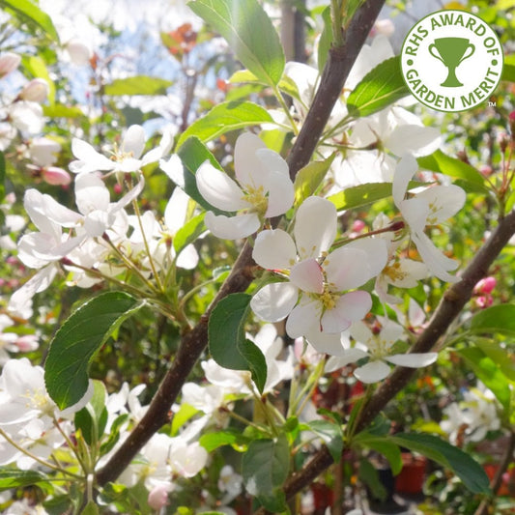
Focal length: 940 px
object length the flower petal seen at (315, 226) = 0.8 inches
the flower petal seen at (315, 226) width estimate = 0.5 inches
